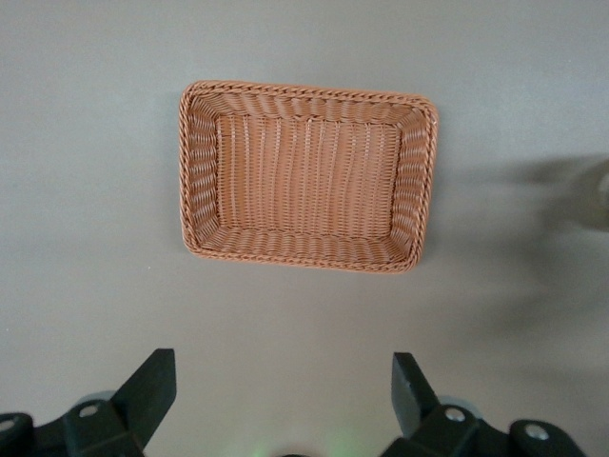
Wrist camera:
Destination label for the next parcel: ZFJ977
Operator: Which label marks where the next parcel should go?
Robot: ZFJ977
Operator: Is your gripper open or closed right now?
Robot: It's open.
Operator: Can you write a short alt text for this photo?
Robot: An empty woven container lies on a plain grey surface, with two dark gripper fingers at the bottom edge.
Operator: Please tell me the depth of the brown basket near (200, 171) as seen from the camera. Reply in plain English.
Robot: The camera is 53.8cm from the brown basket near (200, 171).
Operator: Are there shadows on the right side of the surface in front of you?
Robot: Yes, there are dark, blurry shadows on the right.
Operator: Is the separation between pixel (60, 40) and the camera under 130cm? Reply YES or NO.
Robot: YES
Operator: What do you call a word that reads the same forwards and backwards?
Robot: A palindrome
